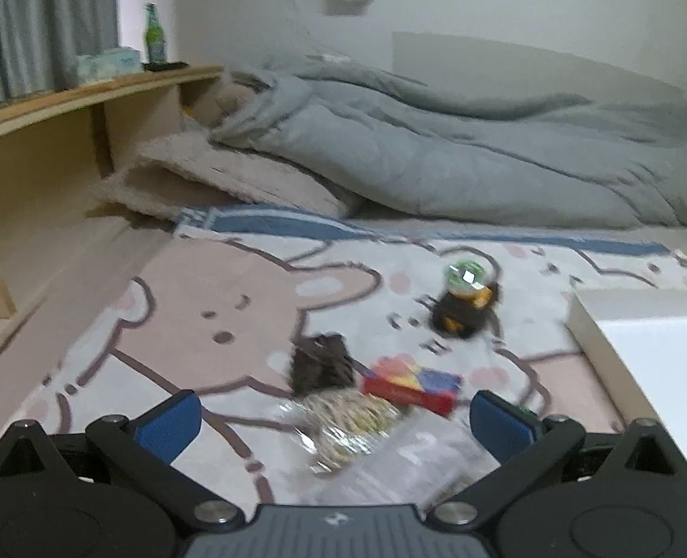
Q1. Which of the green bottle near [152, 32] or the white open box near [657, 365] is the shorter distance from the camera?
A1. The white open box

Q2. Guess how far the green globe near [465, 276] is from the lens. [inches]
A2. Roughly 18.4 in

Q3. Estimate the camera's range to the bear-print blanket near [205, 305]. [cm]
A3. Roughly 51.0 cm

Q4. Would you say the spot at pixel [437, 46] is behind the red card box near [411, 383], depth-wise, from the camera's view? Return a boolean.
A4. True

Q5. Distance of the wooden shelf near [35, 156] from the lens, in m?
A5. Roughly 0.708 m

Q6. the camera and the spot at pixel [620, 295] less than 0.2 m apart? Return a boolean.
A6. False

